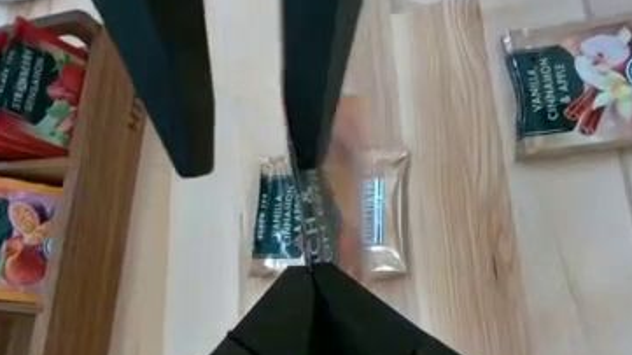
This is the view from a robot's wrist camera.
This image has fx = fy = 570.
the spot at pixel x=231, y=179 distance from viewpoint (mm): 306
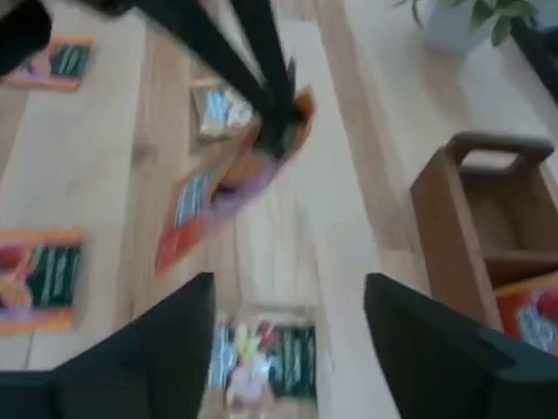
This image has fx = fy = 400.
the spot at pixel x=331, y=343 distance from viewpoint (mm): 248
